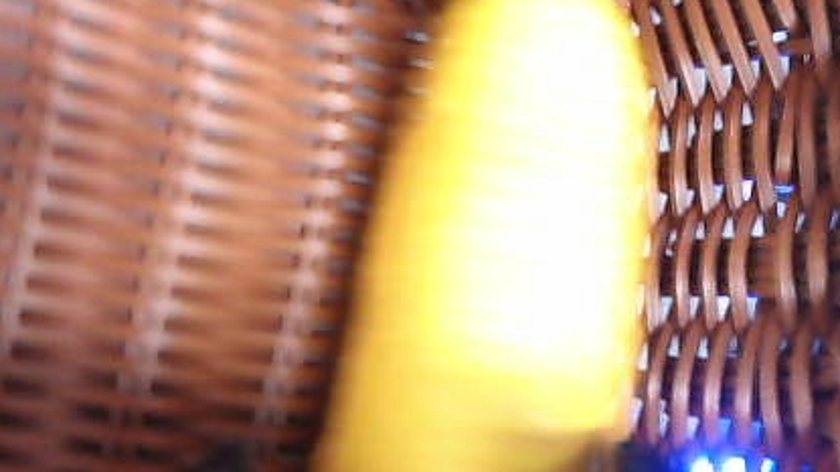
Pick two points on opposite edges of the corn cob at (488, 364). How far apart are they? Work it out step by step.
True span ≈ 4.8 cm
Edges: (342, 346), (631, 383)
Span in the image = √((631 − 342)² + (383 − 346)²) = 291 px
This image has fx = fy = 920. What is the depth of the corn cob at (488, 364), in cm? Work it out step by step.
Distance from the camera = focal length × true span ÷ span in the image = 920 × 4.8 ÷ 291 = 15.2 cm
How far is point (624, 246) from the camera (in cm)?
15.3
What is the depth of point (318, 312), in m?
0.167
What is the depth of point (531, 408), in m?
0.139
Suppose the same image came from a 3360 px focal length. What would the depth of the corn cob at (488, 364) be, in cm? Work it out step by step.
Distance from the camera = focal length × true span ÷ span in the image = 3360 × 4.8 ÷ 291 = 55.4 cm
